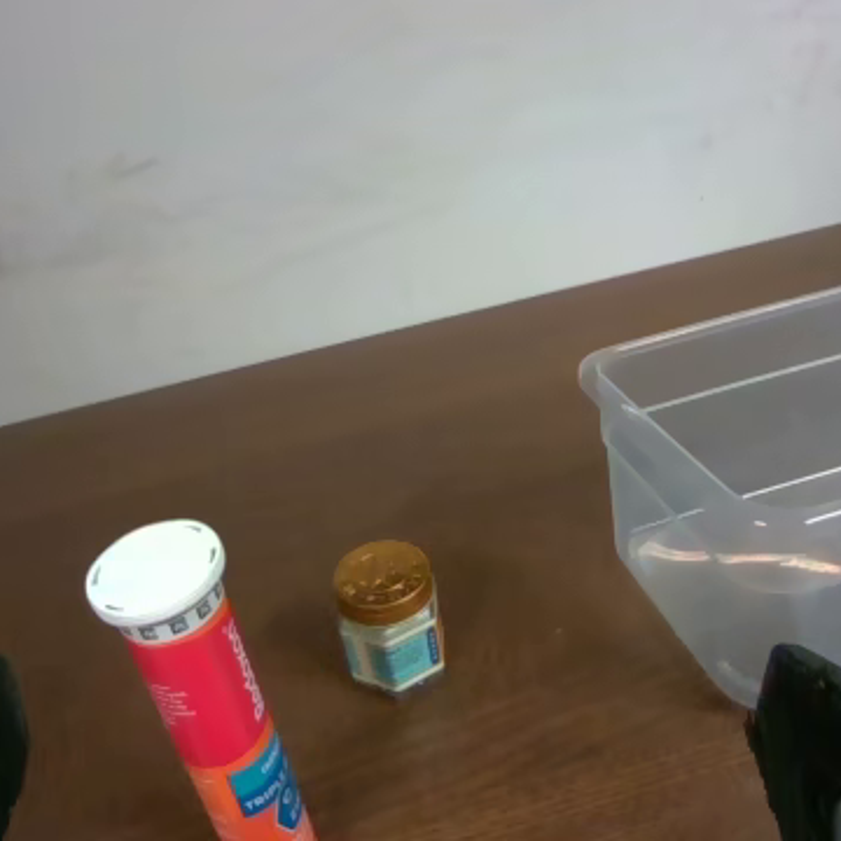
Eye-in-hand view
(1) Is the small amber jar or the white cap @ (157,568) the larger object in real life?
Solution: small amber jar
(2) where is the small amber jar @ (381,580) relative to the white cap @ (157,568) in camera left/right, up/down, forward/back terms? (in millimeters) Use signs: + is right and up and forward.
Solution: +50, -26, +114
